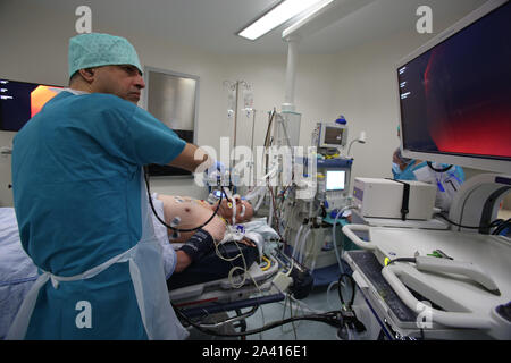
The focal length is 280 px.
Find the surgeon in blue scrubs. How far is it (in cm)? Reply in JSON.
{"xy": [97, 203], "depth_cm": 88.8}
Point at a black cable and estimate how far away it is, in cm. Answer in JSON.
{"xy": [319, 318], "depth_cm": 140.0}
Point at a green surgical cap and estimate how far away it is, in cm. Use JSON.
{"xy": [100, 51], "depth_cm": 96.4}
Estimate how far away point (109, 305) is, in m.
0.88
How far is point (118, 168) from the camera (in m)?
0.93
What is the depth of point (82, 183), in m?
0.88
